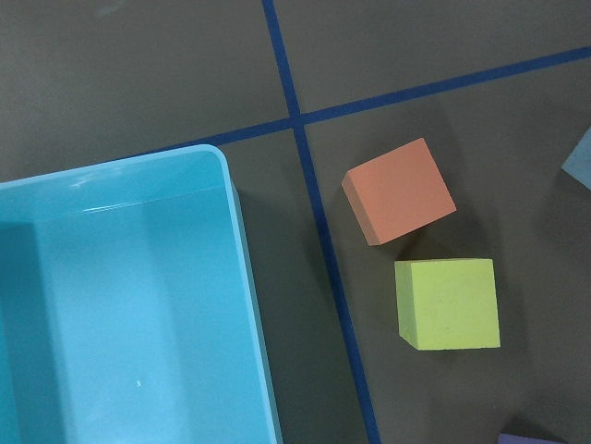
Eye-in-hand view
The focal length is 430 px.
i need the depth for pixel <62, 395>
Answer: 37 centimetres
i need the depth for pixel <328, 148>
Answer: 38 centimetres
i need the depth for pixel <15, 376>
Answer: 37 centimetres
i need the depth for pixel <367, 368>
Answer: 37 centimetres
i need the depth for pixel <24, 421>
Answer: 37 centimetres
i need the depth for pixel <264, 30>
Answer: 39 centimetres
